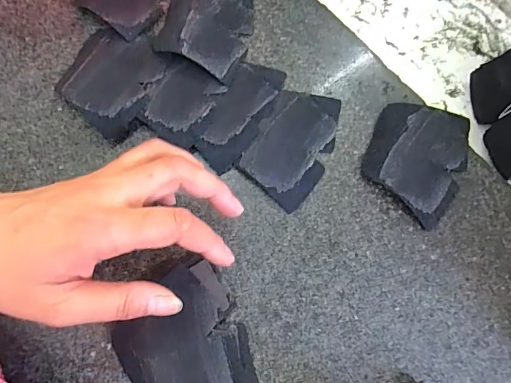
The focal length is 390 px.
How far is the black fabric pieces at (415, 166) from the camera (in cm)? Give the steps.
Opposite edges: (464, 117), (423, 228)
Actual size ≈ 9.4 cm
Apparent size = √((464 − 423)² + (228 − 117)²) = 118 px
Distance = focal length × actual size / apparent size = 390 × 9.4 / 118 = 31.1 cm
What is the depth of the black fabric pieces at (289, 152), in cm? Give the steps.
Opposite edges: (340, 100), (278, 205)
Actual size ≈ 9.7 cm
Apparent size = √((340 − 278)² + (205 − 100)²) = 122 px
Distance = focal length × actual size / apparent size = 390 × 9.7 / 122 = 31.0 cm
